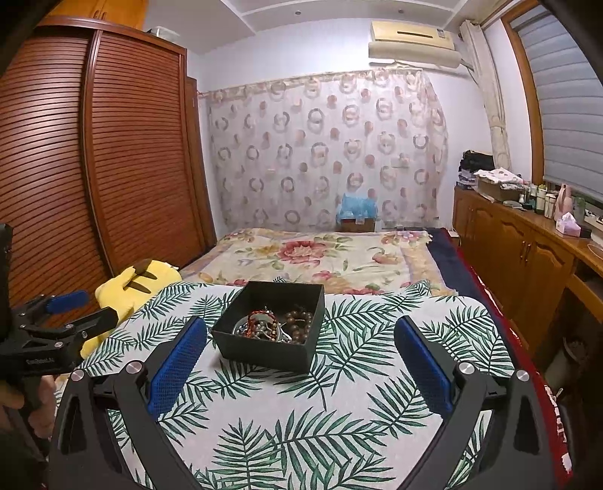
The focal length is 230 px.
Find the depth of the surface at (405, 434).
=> 17 cm.
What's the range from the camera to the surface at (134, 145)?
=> 81 cm.
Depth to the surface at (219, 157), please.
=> 213 cm.
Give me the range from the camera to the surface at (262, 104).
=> 186 cm.
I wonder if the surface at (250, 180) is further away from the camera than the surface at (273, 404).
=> Yes.
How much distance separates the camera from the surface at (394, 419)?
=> 19 cm.
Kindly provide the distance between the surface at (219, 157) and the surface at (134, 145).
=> 140 cm.
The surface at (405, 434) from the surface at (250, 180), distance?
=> 229 cm.
